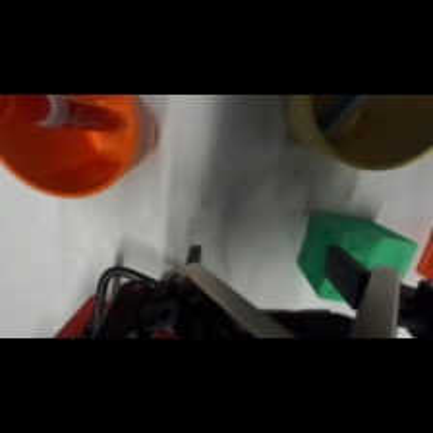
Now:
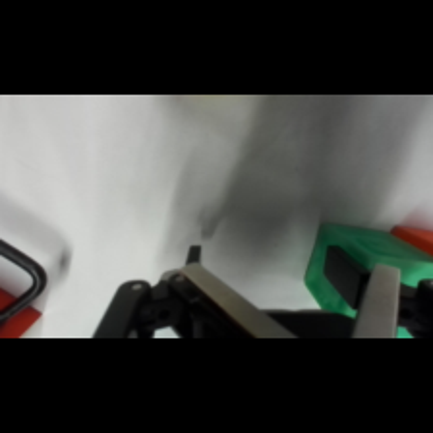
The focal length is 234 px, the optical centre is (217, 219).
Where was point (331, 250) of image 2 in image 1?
on the gripper
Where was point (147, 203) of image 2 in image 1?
[273, 241]
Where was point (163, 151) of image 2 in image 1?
[283, 199]
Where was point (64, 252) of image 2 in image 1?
hidden
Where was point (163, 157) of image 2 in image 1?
[283, 204]
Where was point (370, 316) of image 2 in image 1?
on the gripper
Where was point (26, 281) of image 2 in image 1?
hidden
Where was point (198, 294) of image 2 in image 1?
on the gripper
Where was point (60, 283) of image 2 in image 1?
hidden
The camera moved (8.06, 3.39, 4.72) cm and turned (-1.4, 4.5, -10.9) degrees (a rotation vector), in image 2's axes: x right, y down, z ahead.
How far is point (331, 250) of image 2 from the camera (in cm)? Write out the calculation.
Match in image 1: it moves with the camera, so can't triangulate
Depth ≈ 13.8 cm
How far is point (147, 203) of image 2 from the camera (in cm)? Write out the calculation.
Match in image 1: (273, 241)
Lens distortion: small
With the camera's turn undone = (273, 241) rotated by (1.4, -4.5, 10.9) degrees = (249, 243)
Parallax in x = 249 − 147 = 102 px
Pixels from centre = 249 − 217 = 32 px
Depth = (focal length × move right − pixels from centre × move ahead) ÷ parallax = (234 × 8.06 − 32 × 4.72) ÷ 102 = (1886.04 − 151.04) ÷ 102 = 1735 ÷ 102 = 17.0 cm
